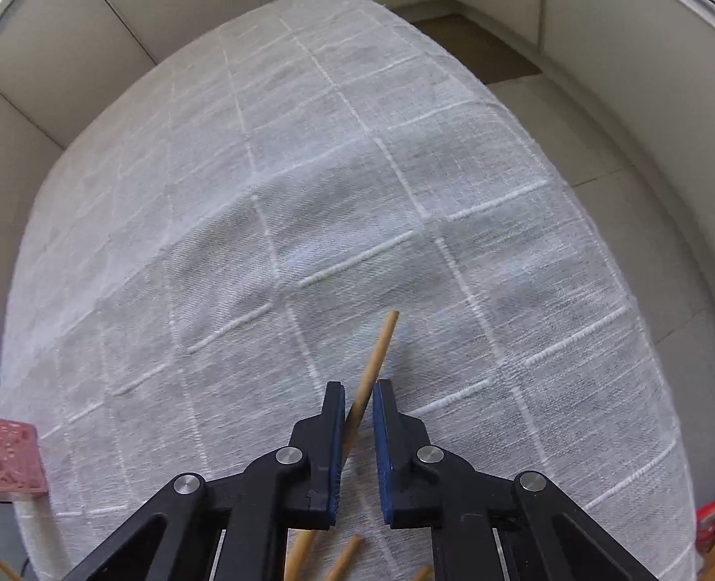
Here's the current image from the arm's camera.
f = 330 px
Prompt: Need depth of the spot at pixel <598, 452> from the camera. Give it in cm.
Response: approximately 9.7 centimeters

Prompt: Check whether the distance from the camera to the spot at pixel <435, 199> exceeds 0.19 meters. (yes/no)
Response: no

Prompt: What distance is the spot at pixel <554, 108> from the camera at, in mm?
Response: approximately 506 millimeters

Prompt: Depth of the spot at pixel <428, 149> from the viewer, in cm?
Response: approximately 15.2 centimeters

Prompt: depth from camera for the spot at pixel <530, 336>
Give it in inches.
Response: approximately 4.6 inches

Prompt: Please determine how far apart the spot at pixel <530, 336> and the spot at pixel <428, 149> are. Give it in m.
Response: approximately 0.101 meters

